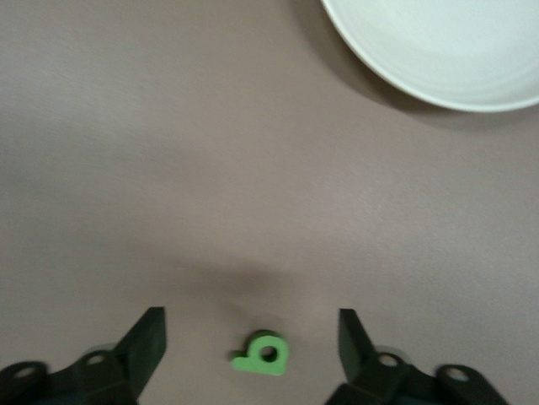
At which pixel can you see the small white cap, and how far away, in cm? No small white cap in this image.
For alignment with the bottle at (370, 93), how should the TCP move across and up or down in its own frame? Not visible.
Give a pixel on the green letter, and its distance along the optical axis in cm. (265, 354), 20.2 cm
